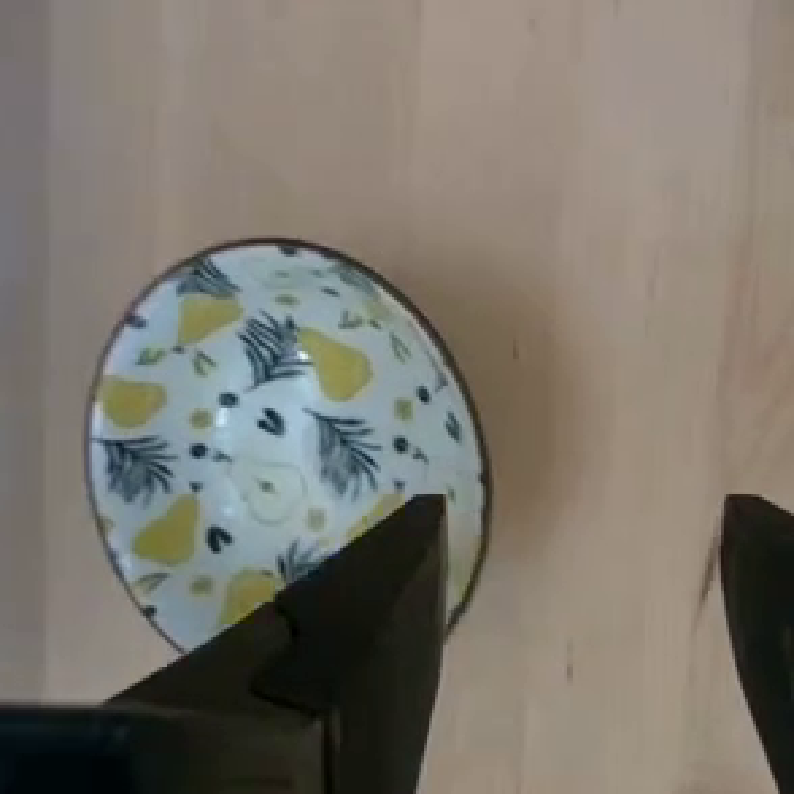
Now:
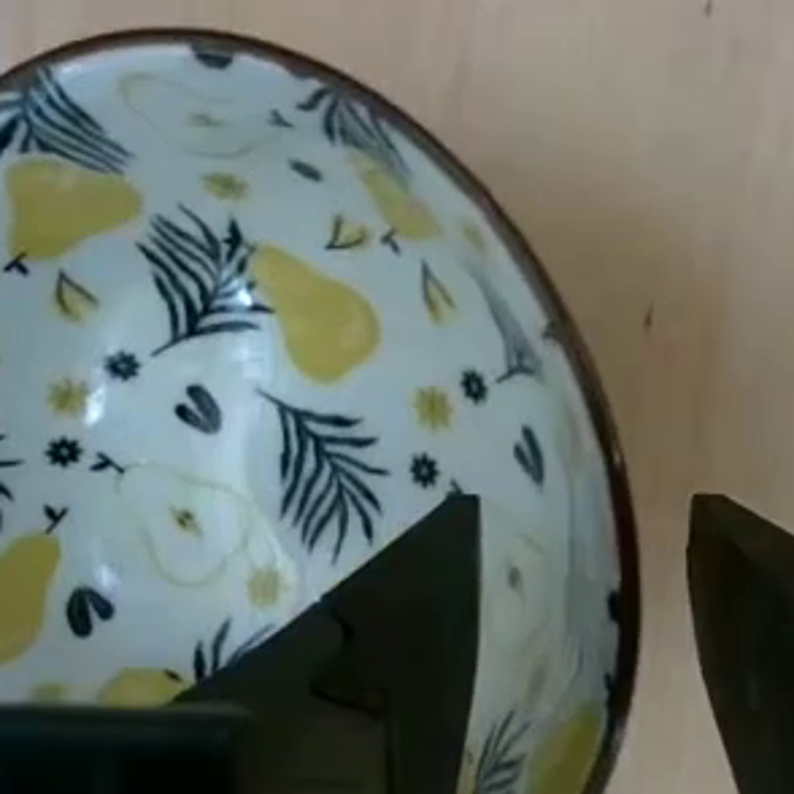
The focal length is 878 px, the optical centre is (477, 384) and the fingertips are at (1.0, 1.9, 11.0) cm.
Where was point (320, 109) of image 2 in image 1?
[338, 271]
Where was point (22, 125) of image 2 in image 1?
[191, 281]
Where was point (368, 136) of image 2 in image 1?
[361, 282]
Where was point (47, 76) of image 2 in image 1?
[206, 259]
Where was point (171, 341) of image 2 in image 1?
[255, 384]
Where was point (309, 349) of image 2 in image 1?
[332, 383]
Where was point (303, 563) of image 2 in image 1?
[338, 503]
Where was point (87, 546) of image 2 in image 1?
[214, 503]
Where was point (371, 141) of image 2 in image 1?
[362, 284]
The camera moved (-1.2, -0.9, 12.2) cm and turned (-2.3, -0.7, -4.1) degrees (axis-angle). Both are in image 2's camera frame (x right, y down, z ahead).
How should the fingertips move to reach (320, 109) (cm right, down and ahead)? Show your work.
Match in image 1: (338, 271)
Lens distortion: small
Corrected for the turn = (338, 271) rotated by (2.3, 0.7, 4.1) degrees = (358, 226)
Shift in y = 226 - 109 = 117 px
Pixels from centre = 226 - 384 = -158 px
Depth = (focal length × move down - pixels from centre × move ahead) / shift = (878 × (-0.9) - (-158) × 12.2) / 117 = (-790.2 - (-1927.6)) / 117 = 1137.4 / 117 = 9.7 cm
Right of the camera = (x - centre x) × depth / focal length = (320 - 477) × 9.7 / 878 = -1.7 cm
Down from the camera = (y - centre y) × depth / focal length = (109 - 384) × 9.7 / 878 = -3.0 cm
Offset = (right, down, depth) - fingertips = (-1.7, -3.0, 9.7) - (1.0, 1.9, 11.0) = (-2.7, -4.9, -1.3) cm
Would the fingertips close on that exact spot? no
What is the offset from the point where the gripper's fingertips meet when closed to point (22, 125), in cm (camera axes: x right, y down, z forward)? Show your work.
Match in image 1: (191, 281)
Lens distortion: small
Corrected for the turn = (191, 281) rotated by (2.3, 0.7, 4.1) degrees = (210, 226)
Shift in x = 210 - 22 = 188 px
Pixels from centre = 210 - 477 = -267 px
Depth = (focal length × move right - pixels from centre × move ahead) / shift = (878 × (-1.2) - (-267) × 12.2) / 188 = (-1053.6 - (-3257.4)) / 188 = 2203.8 / 188 = 11.7 cm
Right of the camera = (x - centre x) × depth / focal length = (22 - 477) × 11.7 / 878 = -6.1 cm
Down from the camera = (y - centre y) × depth / focal length = (125 - 384) × 11.7 / 878 = -3.5 cm
Offset = (right, down, depth) - fingertips = (-6.1, -3.5, 11.7) - (1.0, 1.9, 11.0) = (-7.1, -5.4, 0.7) cm
Would the fingertips close on that exact spot? no
